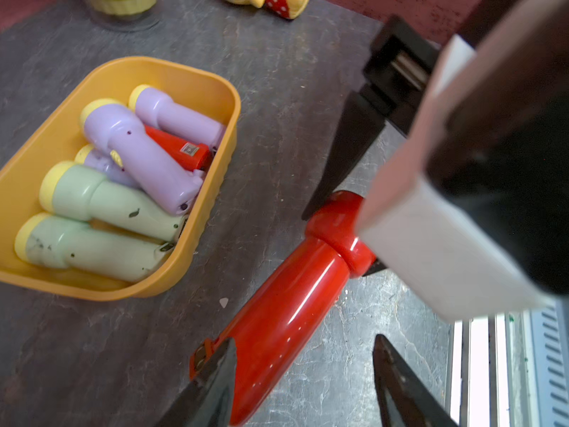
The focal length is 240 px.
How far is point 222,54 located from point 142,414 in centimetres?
45.1

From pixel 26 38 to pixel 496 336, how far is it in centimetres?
73.1

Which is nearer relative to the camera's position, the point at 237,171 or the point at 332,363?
the point at 332,363

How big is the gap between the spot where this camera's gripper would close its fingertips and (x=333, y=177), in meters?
0.08

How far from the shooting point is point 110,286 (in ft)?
0.74

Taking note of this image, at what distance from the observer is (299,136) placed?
34.6 centimetres

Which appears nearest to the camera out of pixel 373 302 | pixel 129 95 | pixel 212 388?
pixel 212 388

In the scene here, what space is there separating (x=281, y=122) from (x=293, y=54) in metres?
0.15

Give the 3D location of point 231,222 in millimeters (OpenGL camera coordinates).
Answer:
(-60, -9, -284)

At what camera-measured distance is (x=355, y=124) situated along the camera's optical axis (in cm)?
11.1

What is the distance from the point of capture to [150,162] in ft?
0.74

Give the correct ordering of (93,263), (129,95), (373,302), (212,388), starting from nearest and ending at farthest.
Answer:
(212,388) → (93,263) → (373,302) → (129,95)

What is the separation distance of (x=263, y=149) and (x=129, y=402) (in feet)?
0.91

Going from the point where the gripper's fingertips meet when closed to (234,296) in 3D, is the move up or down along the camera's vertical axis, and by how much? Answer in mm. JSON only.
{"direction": "down", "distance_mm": 29}

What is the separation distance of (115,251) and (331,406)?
232 millimetres

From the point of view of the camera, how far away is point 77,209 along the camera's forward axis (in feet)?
0.72

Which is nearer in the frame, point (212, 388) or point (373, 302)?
point (212, 388)

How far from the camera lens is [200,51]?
0.41 m

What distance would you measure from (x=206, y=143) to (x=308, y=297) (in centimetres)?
23.4

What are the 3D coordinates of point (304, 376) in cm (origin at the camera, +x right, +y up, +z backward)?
(2.0, -14.2, -22.4)

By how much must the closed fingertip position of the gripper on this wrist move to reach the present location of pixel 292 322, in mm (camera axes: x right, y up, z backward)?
(-4, 1, -19)

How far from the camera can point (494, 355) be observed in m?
0.24

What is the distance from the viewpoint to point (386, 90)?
4.15 inches

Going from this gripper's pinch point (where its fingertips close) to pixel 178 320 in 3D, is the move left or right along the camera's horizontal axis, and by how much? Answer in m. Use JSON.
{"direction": "left", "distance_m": 0.108}

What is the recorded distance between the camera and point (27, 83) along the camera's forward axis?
0.35 m

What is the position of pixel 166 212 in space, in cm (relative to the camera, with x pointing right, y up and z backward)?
(-11.0, 0.1, -23.7)
